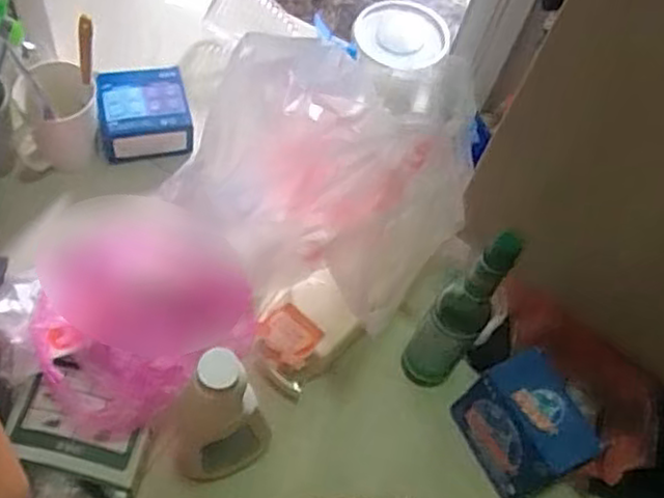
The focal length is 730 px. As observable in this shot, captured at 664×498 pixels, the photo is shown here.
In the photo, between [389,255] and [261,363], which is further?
[261,363]

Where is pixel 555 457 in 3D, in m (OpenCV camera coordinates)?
(0.183, 0.171, 0.627)

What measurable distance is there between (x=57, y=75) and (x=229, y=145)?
0.245 meters

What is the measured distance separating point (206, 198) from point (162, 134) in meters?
0.242

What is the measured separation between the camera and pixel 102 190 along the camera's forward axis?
0.827 metres

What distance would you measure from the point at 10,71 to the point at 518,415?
59.7 cm

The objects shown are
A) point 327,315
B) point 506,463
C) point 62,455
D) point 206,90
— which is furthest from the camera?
point 206,90

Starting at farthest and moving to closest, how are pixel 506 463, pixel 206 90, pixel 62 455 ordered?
pixel 206 90, pixel 506 463, pixel 62 455

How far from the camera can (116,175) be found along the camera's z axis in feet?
2.710

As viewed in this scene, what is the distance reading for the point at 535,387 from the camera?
64.6cm

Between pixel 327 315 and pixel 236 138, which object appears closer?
pixel 236 138

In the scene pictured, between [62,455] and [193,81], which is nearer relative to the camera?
[62,455]

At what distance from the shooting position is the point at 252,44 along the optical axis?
0.622 metres

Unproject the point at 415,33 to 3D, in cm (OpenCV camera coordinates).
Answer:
(10.2, -26.7, 90.4)

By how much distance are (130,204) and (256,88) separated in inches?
11.41

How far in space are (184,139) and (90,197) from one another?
0.442ft

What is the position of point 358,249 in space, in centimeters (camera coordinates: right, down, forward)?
(2.1, 0.0, 61.8)

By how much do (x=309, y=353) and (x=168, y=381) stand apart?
0.150 metres

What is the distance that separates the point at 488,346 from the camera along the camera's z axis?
746 millimetres

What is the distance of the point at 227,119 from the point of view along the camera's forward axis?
25.23 inches

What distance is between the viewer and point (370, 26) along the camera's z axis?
0.901 meters

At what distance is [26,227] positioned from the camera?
818 mm

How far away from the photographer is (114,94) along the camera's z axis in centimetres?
79.8
